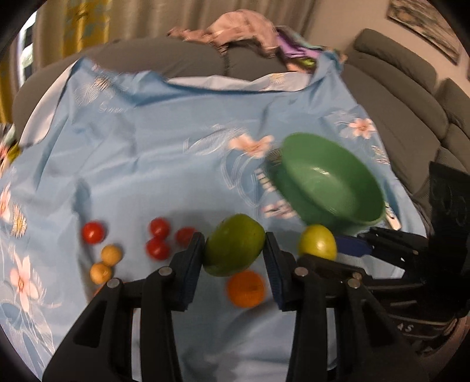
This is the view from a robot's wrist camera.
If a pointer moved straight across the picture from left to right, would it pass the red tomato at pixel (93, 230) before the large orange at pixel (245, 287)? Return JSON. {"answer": "yes"}
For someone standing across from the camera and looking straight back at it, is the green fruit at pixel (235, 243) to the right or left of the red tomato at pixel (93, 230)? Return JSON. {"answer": "left"}
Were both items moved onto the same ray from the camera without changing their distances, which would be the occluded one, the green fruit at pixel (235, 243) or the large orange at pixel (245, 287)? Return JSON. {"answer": "the large orange"}
